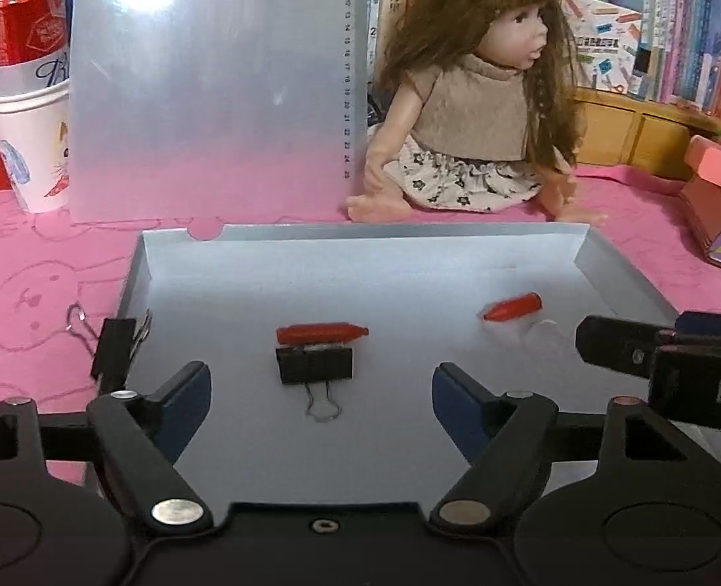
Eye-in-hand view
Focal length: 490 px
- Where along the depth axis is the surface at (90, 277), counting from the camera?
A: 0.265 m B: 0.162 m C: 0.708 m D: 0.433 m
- A: 0.265 m
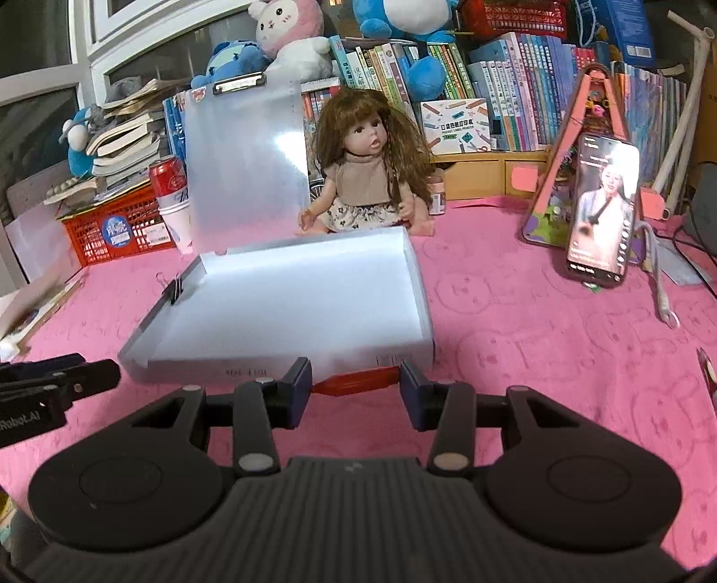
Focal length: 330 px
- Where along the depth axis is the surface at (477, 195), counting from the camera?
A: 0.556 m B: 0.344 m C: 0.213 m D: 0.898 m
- A: 0.556 m
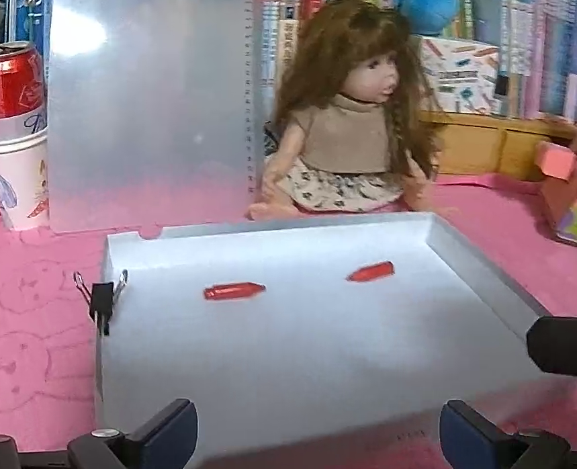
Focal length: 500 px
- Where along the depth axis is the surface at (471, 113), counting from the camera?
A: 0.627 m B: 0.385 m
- A: 0.627 m
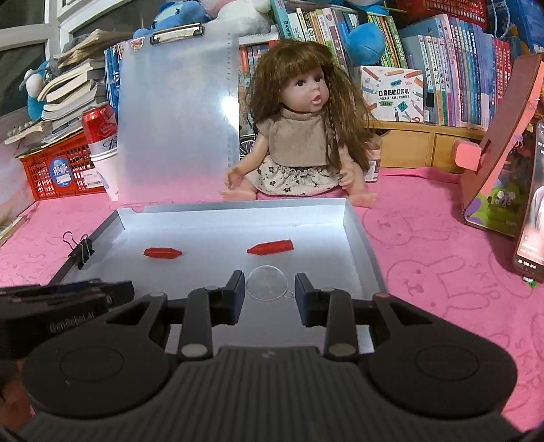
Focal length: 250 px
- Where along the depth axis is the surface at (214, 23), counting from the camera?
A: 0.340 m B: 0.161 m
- A: 0.340 m
